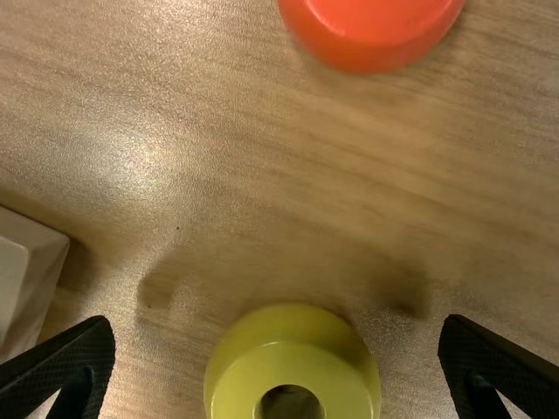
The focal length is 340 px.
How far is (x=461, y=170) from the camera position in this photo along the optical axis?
9.2 cm

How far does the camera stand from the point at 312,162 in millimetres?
94

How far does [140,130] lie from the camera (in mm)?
95

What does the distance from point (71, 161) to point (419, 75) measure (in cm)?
10.0

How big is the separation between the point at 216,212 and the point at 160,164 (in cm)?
2.1

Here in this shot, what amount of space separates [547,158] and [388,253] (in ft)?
0.16

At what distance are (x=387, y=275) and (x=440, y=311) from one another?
0.02 m

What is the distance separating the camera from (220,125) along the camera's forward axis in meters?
0.09

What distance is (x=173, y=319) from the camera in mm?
104

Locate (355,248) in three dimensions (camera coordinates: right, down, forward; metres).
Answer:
(0.023, 0.011, 0.098)

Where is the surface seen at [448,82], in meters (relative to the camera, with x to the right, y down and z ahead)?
(0.046, -0.034, 0.089)

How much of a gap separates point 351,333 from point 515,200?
2.31 inches

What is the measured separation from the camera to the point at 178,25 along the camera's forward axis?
90 mm

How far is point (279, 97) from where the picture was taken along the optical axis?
0.09 m

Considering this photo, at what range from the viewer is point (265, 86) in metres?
0.09

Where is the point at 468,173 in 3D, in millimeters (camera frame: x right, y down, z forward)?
(54, -10, 92)

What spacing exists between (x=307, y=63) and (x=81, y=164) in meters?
0.07

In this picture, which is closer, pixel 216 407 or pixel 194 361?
pixel 216 407

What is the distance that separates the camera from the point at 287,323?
89mm
